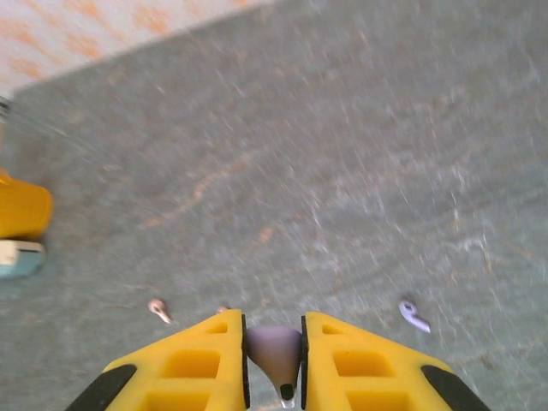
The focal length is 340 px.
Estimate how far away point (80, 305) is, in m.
0.450
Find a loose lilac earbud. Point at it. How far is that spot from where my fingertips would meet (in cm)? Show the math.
Where the fingertips would meet: pixel (278, 328), depth ≈ 9.3 cm
Loose lilac earbud: pixel (414, 316), depth ≈ 30.4 cm
Ahead = object depth - fingertip depth = 30.4 - 9.3 = 21.1 cm
Right of the fingertips ≈ 12.5 cm
Down from the fingertips ≈ 6.9 cm
Total distance = √(ahead² + right² + down²) = √(21.1² + 12.5² + 6.9²) = 25.5 cm
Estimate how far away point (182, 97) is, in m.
0.488
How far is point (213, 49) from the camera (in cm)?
49.2
